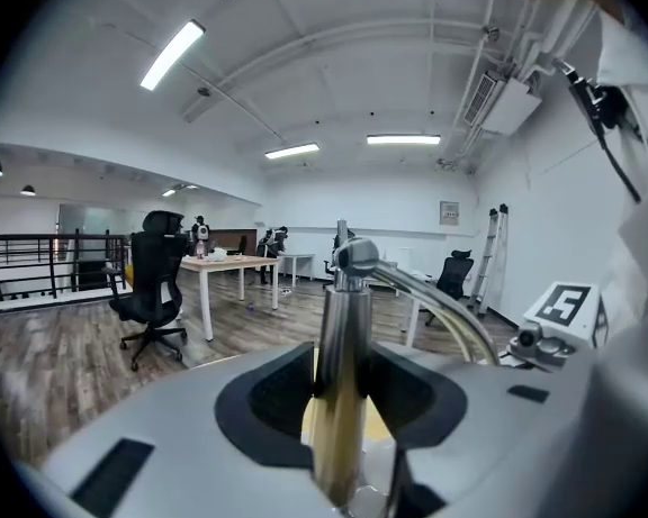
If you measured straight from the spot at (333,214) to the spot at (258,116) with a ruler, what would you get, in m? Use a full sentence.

The actual distance between the spot at (333,214) and the spot at (258,116) is close to 2.82 m.

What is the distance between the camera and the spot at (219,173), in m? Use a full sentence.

The photo places the spot at (219,173) at a depth of 3.58 m.

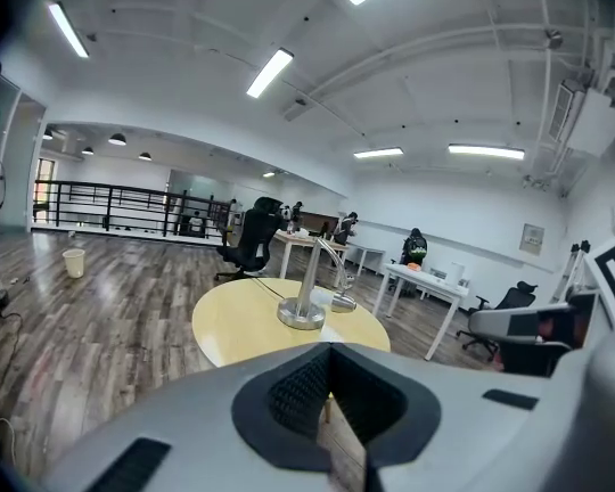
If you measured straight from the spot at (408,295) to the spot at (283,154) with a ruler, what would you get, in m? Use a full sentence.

The actual distance between the spot at (408,295) and the spot at (283,154) is close to 4.52 m.

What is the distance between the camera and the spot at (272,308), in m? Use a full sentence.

The photo places the spot at (272,308) at a depth of 0.54 m.

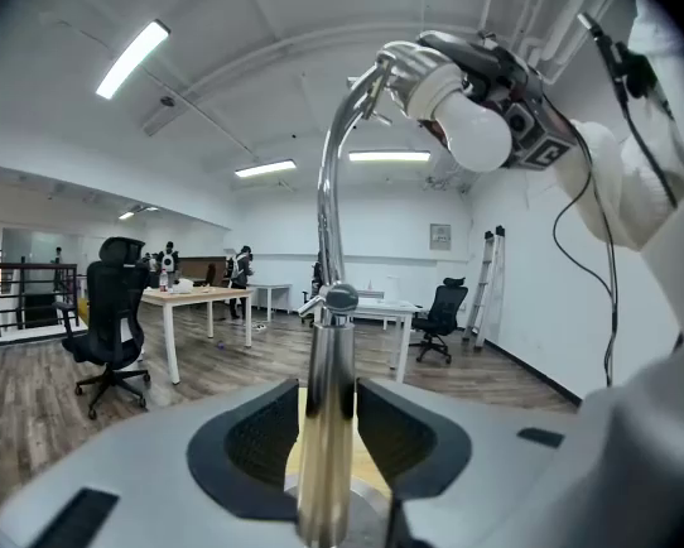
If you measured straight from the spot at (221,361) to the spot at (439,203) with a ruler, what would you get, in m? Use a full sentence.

The actual distance between the spot at (221,361) and the spot at (439,203) is close to 4.74 m.

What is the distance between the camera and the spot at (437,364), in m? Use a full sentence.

The photo places the spot at (437,364) at a depth of 2.13 m.

